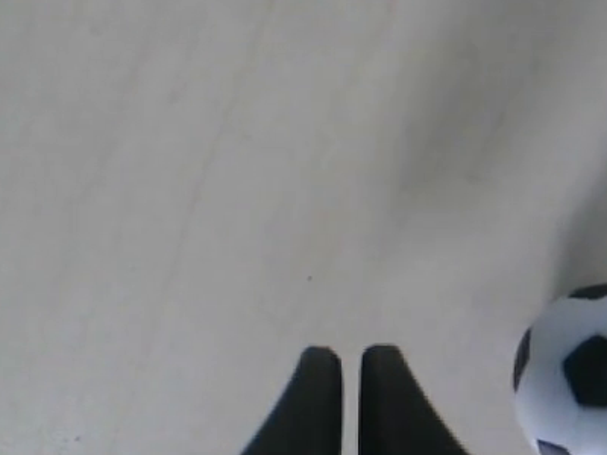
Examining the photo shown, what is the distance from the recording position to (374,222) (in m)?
0.127

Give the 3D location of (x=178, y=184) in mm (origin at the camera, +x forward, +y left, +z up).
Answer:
(123, 20, 7)

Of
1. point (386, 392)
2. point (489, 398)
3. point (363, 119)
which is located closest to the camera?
point (386, 392)

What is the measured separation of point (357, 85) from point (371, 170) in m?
0.015

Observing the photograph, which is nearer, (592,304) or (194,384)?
(592,304)

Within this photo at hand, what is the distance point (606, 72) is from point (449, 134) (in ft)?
0.089

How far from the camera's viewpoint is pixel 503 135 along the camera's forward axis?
122mm

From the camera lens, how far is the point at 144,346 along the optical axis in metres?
0.135

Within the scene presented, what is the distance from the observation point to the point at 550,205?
0.418ft

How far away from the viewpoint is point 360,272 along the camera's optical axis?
131mm

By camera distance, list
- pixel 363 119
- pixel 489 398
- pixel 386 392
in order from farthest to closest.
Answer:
pixel 489 398
pixel 363 119
pixel 386 392

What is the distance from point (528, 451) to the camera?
14.9 centimetres

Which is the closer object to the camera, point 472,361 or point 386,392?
point 386,392

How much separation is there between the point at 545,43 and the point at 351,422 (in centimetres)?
6.6

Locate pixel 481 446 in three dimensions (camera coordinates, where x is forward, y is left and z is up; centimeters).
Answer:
(14.8, -3.5, -4.3)

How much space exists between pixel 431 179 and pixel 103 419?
2.88 inches

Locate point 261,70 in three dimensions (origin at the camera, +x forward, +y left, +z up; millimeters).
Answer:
(116, 6, 24)

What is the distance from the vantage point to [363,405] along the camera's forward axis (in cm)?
9.9

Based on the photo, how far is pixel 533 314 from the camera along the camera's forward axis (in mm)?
136

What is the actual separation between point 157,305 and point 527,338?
0.063 m

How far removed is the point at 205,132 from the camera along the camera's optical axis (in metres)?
0.120

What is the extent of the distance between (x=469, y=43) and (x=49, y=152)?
0.223ft

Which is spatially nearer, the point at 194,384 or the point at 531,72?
the point at 531,72
